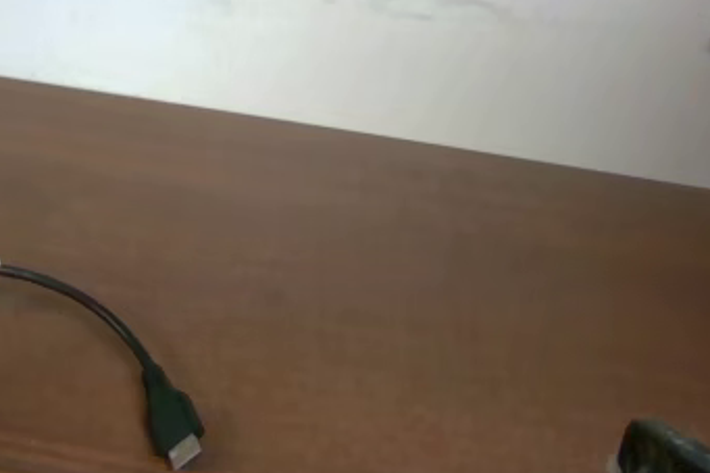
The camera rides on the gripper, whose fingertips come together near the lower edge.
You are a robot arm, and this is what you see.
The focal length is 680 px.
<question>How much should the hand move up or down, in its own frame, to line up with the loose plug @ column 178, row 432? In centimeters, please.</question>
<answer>Go 13.5 centimeters down.</answer>
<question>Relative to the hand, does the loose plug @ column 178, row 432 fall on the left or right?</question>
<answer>For the loose plug @ column 178, row 432, it's left.</answer>
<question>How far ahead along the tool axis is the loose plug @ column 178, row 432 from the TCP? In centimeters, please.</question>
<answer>That'd be 15.1 centimeters.</answer>
